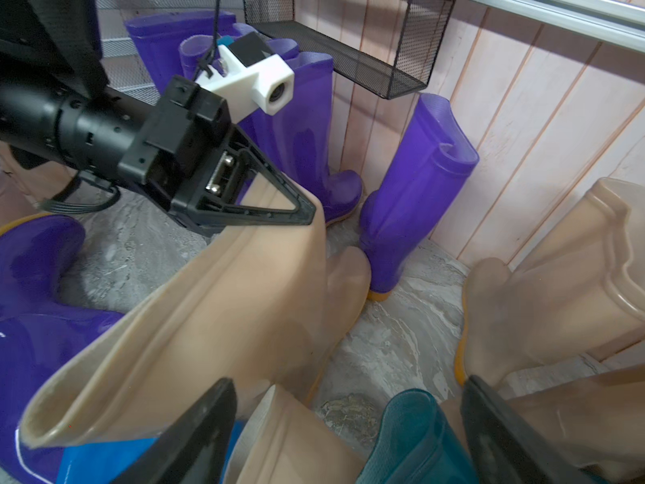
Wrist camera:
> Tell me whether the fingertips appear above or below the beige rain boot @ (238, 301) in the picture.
below
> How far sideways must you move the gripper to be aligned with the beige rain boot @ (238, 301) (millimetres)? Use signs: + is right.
-70
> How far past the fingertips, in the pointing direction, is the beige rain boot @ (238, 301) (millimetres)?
71
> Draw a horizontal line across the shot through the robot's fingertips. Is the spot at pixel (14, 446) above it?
no
